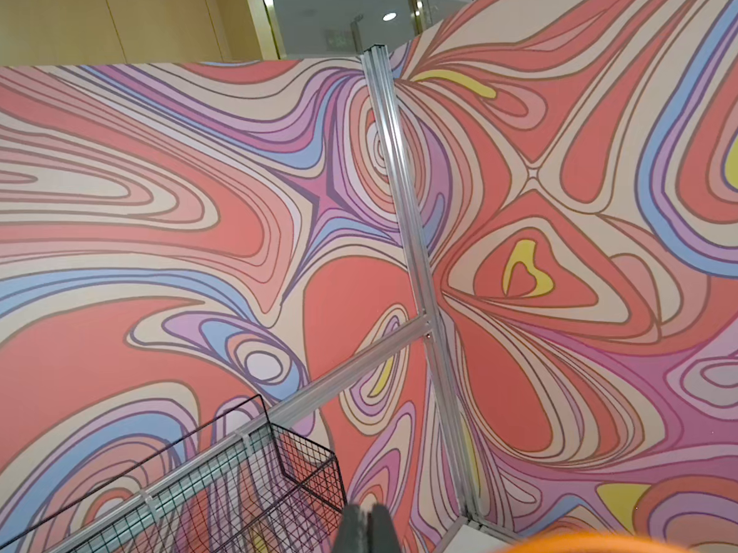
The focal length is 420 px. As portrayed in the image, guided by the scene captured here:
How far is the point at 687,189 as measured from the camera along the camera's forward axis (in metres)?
0.54

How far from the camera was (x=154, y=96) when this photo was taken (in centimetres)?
56.5

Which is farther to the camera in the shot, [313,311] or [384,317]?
[384,317]

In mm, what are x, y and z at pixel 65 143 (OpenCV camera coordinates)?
(-360, -147, 497)

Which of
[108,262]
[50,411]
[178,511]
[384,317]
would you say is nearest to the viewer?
[50,411]

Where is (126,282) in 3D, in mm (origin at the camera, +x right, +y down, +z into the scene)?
(-311, 8, 532)

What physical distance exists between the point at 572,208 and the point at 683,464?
40.2 centimetres

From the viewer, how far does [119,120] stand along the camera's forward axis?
53.6 centimetres

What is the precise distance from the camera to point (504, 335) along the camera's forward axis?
78.9 cm

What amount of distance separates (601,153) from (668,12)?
6.26 inches

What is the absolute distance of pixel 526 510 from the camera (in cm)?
88.1

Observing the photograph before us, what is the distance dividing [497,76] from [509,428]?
0.61 m

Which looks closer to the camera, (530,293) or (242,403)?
(242,403)

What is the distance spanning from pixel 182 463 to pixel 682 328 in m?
0.71

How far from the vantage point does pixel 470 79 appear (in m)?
0.70

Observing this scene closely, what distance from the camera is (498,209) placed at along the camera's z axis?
72.8 centimetres

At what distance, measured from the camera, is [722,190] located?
51.9 centimetres

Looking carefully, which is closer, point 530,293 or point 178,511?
point 178,511

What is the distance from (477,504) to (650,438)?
0.45 m

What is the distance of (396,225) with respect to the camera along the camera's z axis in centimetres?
85.4

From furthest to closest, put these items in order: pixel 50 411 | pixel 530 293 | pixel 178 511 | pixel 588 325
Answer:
pixel 530 293 > pixel 588 325 > pixel 178 511 > pixel 50 411

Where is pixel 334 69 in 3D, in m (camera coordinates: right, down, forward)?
(-0.063, -0.346, 0.765)

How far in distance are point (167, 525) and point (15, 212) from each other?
40.7 cm
